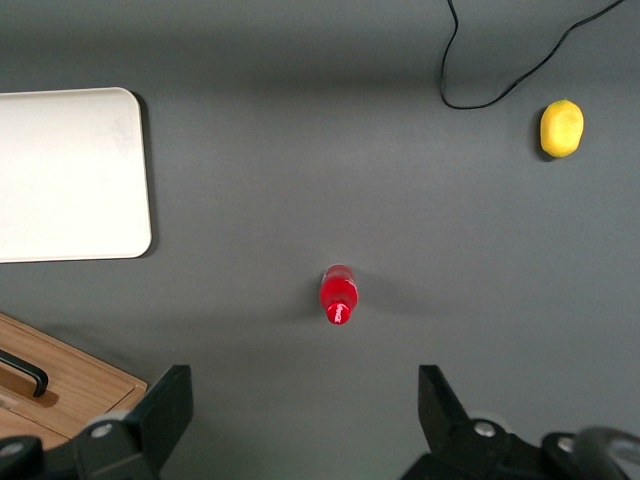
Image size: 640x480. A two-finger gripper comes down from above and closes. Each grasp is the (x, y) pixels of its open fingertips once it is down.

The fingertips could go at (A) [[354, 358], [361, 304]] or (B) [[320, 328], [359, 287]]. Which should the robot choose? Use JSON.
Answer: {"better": "B", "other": "slips"}

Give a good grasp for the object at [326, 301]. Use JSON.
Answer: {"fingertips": [[316, 302], [359, 300]]}

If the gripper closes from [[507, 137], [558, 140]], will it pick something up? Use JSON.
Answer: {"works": false, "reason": "finger_hits_object"}

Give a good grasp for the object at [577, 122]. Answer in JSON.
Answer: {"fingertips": [[546, 159], [556, 99]]}

